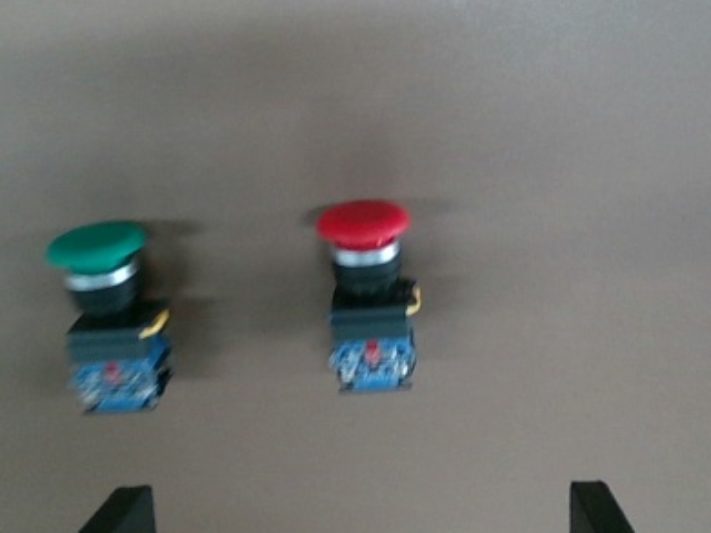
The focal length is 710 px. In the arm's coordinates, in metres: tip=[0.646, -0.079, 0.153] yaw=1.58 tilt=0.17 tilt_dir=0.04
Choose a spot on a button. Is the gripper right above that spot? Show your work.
Button: pixel (366, 277)
Where the gripper would land: (378, 286)
Error right in the image ≈ -0.005 m
Error up in the image ≈ 0.004 m
Image right, in the arm's axes = (cos(yaw), sin(yaw)) = (cos(1.58), sin(1.58)) = (-0.009, 1.000)
Image up, in the arm's axes = (-sin(yaw), cos(yaw)) = (-1.000, -0.009)
Move = error right × image right + error up × image up = -0.005 × (-0.009, 1.000) + 0.004 × (-1.000, -0.009) = (-0.004, -0.005) m
Target = tip + move = (0.646, -0.079) + (-0.004, -0.005) = (0.642, -0.084) m
Length of the move = √((-0.004)² + (-0.005)²) = 0.006 m
Lined up (within 0.02 m)? 0.006 < 0.02, so yes
